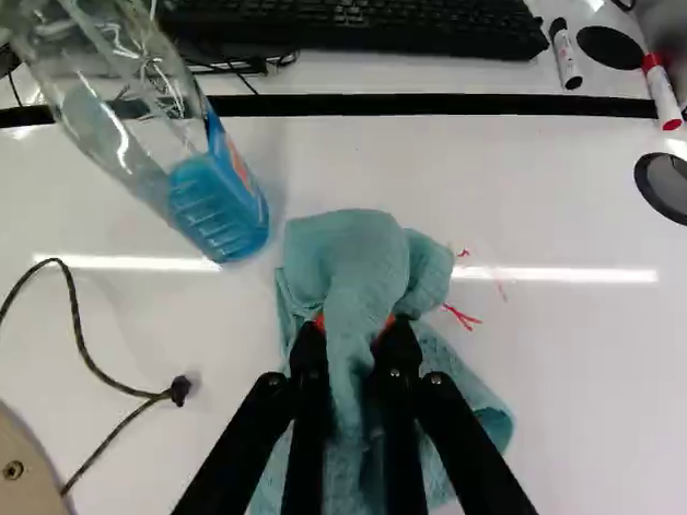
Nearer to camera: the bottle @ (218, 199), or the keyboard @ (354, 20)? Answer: The bottle
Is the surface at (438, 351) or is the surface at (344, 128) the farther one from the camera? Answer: The surface at (344, 128)
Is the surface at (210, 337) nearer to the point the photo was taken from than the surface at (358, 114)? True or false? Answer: True
